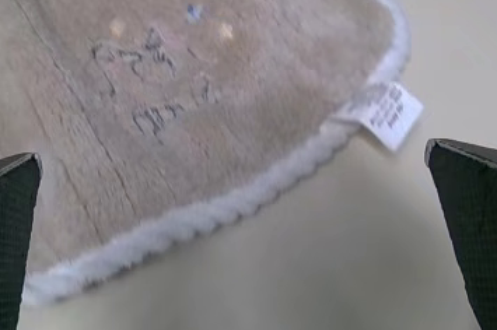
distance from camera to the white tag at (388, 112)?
19.0 cm
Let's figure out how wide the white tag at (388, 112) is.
2.0 cm
